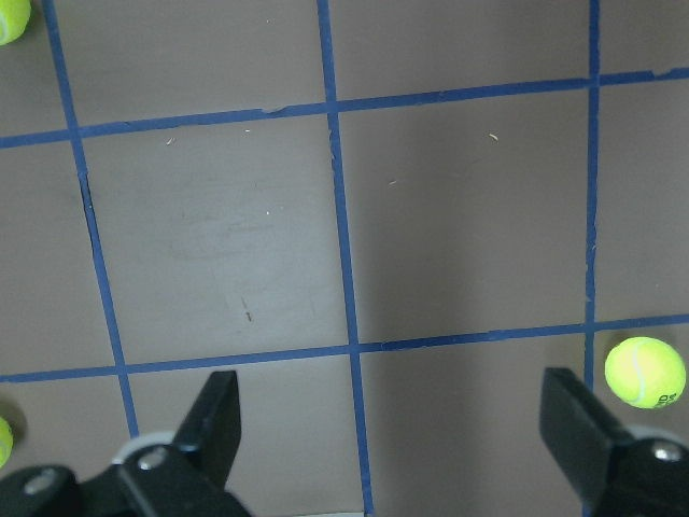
* **the tennis ball near (x=644, y=368) depth (from camera):** 460 mm
* **L/R of the tennis ball near (x=644, y=368) w.r.t. gripper:** right
